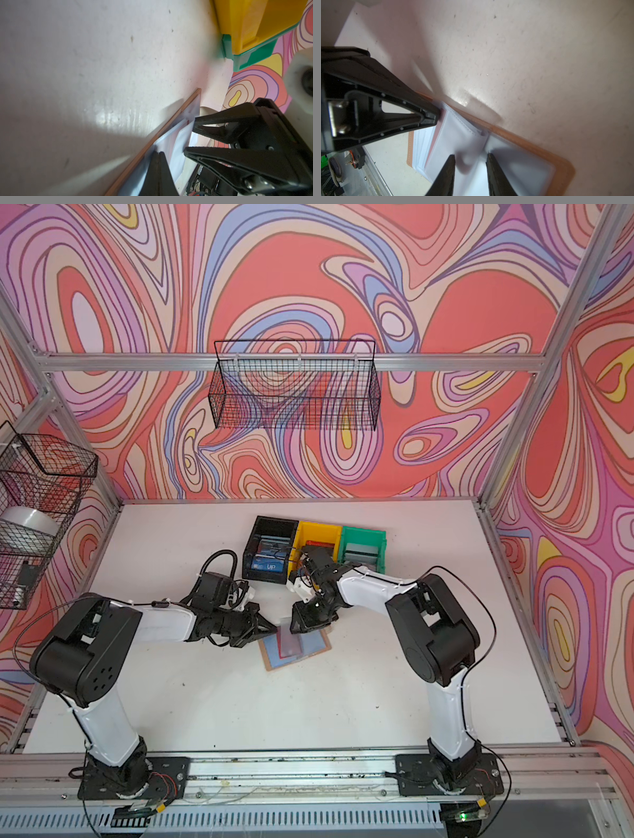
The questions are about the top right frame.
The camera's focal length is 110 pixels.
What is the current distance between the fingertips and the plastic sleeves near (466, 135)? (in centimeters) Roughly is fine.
About 2 cm

